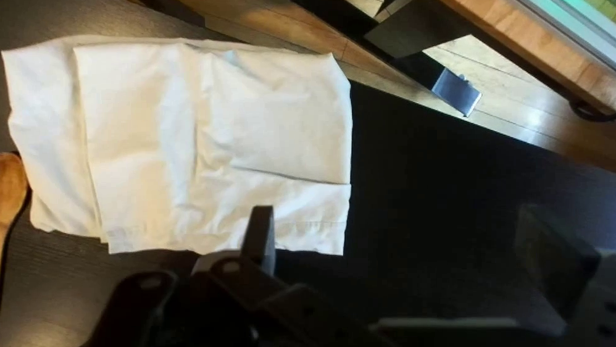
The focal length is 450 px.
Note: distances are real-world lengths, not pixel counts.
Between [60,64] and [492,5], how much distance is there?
510 mm

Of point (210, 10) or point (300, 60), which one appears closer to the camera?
point (300, 60)

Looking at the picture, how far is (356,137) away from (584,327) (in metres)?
0.476

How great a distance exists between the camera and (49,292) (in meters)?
0.566

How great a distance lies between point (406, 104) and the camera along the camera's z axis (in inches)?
21.78

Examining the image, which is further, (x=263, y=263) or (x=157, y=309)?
(x=263, y=263)

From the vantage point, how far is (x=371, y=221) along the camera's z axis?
57.4 cm

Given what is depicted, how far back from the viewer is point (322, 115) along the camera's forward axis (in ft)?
1.768

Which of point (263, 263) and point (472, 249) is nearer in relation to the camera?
point (263, 263)

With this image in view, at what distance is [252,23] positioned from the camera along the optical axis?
50.38 inches

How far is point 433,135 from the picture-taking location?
1.838 feet

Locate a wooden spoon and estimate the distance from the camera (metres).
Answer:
[0,220], 0.540 metres

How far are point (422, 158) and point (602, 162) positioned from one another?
1128 millimetres

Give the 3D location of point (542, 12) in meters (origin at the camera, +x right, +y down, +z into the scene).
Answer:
(0.287, -0.198, 0.549)

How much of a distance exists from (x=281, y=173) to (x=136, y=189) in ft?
0.550

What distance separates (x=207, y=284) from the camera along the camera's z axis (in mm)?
114

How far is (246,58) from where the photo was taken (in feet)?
1.703

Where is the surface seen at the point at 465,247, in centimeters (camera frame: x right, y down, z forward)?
(20.3, 9.6, 58.6)
